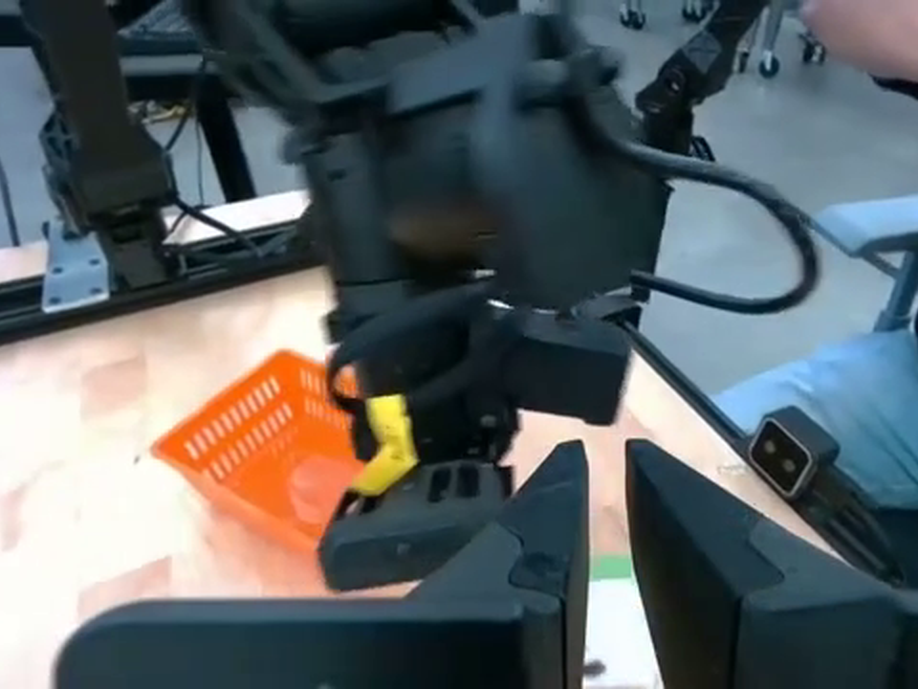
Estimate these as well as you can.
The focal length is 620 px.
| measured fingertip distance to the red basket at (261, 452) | 0.380 m |
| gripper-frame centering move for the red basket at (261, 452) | 0.207 m left, 0.156 m down |
